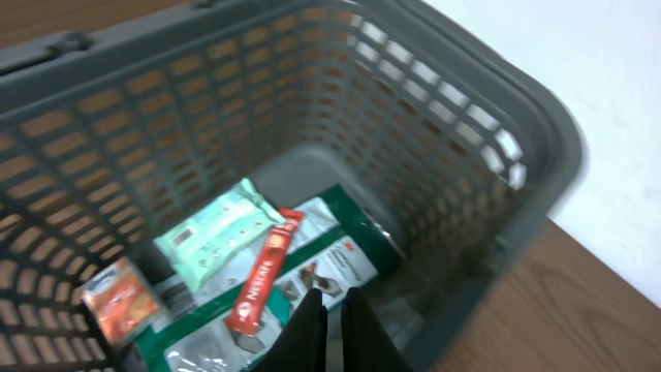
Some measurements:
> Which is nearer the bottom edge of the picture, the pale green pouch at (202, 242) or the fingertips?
The fingertips.
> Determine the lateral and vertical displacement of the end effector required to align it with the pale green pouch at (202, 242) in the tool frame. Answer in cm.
15.1cm to the left, then 15.8cm down.
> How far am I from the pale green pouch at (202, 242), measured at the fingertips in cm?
33.2cm.
